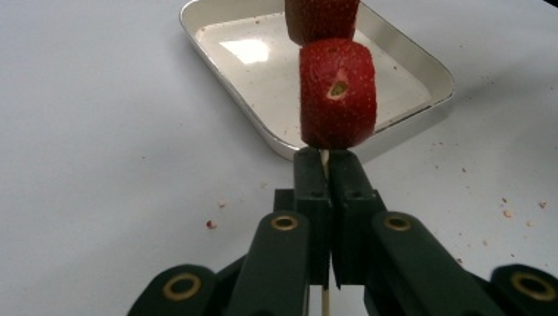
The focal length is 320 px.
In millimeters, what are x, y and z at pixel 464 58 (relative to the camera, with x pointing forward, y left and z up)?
(274, -165, 89)

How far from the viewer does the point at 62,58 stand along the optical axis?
188 millimetres

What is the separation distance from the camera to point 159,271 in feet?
0.414

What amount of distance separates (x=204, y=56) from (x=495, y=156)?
7.62 inches

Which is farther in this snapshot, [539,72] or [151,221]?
[539,72]

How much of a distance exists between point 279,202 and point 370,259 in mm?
27

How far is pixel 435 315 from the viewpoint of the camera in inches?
1.81

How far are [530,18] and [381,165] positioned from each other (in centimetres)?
34.4

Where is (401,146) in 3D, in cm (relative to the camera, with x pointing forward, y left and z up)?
(19.2, -7.5, 0.7)

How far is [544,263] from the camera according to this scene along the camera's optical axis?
15.7 cm

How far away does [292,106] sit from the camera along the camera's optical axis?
0.192 metres

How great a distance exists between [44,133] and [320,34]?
142mm

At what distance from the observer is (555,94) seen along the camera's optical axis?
26.3 cm

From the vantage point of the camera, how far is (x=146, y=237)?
13.3 cm

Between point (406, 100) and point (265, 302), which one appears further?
point (406, 100)

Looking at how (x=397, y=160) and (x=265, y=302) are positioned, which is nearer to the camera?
(x=265, y=302)

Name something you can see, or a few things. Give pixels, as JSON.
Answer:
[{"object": "wooden skewer", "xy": [325, 309]}]

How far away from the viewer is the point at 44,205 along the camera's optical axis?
13.5cm
